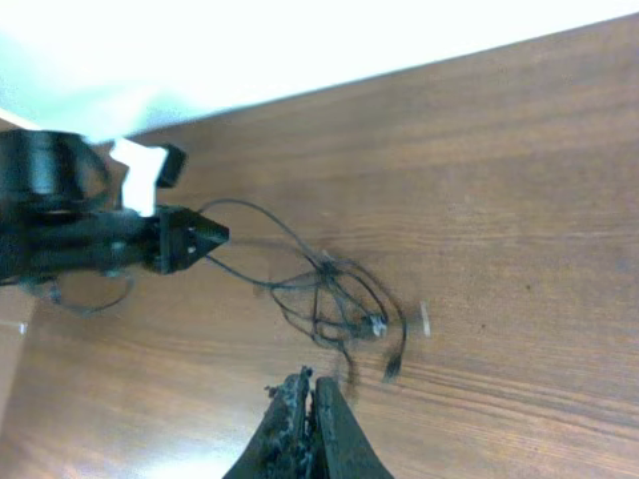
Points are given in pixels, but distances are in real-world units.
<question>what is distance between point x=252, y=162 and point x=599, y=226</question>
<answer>That's roughly 48.5 centimeters.</answer>
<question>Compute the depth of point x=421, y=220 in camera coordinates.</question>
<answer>About 51.8 centimeters.</answer>
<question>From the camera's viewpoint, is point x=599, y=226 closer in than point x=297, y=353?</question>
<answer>Yes</answer>
